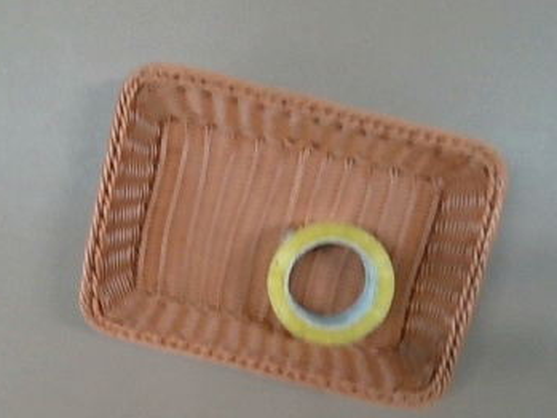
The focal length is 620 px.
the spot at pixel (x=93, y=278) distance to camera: 54.4 cm
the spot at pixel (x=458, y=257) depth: 57.6 cm
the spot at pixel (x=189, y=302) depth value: 61.0 cm
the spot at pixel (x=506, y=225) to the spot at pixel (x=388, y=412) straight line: 21.9 cm
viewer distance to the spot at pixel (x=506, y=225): 62.7 cm
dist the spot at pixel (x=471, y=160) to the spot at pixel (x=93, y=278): 35.0 cm
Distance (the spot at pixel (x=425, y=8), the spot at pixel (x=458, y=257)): 23.5 cm
